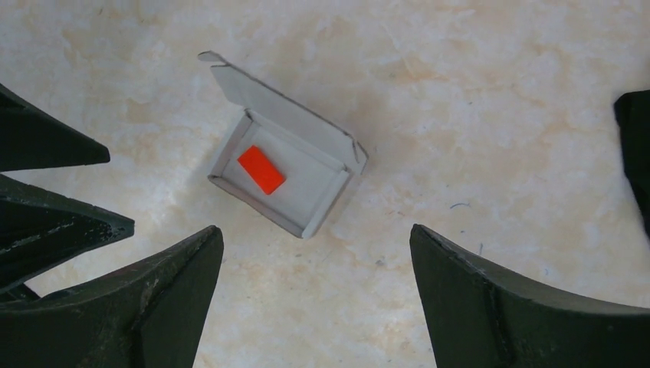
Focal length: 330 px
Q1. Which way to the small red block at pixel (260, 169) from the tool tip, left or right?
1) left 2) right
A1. 1) left

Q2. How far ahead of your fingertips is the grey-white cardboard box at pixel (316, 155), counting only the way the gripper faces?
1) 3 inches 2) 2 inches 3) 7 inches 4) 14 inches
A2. 3) 7 inches

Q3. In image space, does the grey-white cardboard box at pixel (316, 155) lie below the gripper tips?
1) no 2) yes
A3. 1) no

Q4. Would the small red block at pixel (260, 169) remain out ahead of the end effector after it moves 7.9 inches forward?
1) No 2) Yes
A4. 1) No

